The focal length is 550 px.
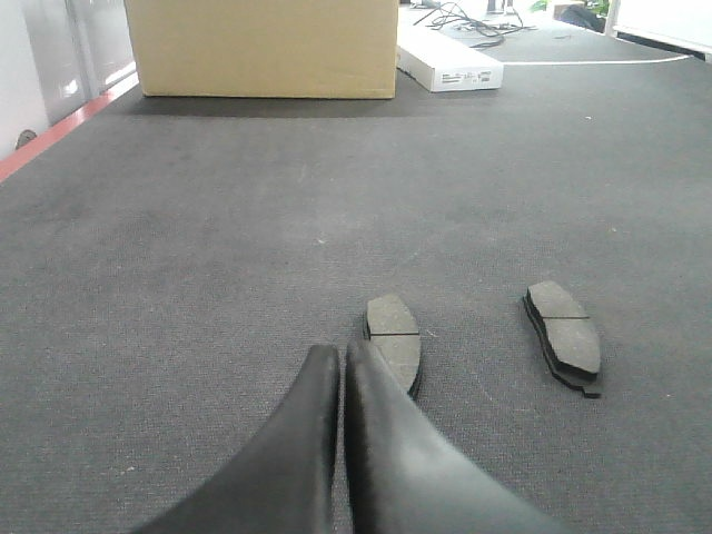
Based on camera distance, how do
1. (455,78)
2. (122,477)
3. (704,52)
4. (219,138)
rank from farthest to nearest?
1. (704,52)
2. (455,78)
3. (219,138)
4. (122,477)

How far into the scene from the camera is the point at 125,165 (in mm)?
686

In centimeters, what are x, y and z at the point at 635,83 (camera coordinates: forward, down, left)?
(109.1, -31.5, -58.4)

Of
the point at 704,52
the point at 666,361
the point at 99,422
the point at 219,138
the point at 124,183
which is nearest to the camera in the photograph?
the point at 99,422

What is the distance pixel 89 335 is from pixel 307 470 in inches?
13.97

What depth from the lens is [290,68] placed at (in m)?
0.960

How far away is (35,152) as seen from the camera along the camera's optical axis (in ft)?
2.403

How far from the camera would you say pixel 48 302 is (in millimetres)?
422

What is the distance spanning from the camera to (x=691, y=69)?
47.29 inches

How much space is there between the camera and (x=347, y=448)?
0.319ft

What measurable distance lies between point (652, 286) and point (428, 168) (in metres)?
0.301

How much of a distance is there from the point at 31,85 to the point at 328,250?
2.025ft

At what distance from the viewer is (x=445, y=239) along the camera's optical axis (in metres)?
0.506

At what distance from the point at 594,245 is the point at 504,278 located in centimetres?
11.2

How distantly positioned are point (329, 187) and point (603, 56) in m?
1.074

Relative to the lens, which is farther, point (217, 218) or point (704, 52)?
point (704, 52)

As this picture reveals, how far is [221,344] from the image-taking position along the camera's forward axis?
37.5 centimetres

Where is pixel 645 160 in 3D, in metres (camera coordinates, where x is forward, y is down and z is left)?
(0.696, -0.104, -0.385)

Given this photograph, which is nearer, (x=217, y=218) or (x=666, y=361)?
(x=666, y=361)

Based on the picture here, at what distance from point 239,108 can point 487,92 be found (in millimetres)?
460

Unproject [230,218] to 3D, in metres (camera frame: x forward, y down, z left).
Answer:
(0.547, -0.025, 0.109)

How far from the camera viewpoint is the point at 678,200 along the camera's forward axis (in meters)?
0.585
